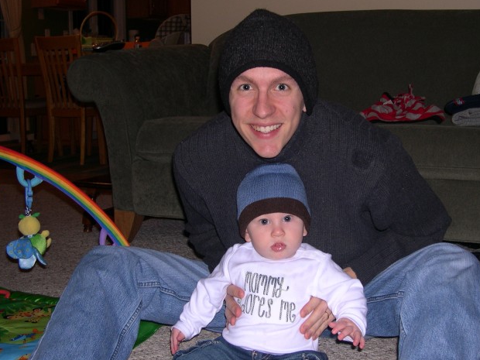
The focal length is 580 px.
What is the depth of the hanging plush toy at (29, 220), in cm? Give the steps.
Endpoints: (37, 176), (25, 270)
Actual size ≈ 25.9 cm
Apparent size = √((37 - 25)² + (270 - 176)²) = 95 px
Depth = focal length × actual size / apparent size = 580 × 25.9 / 95 = 158.1 cm
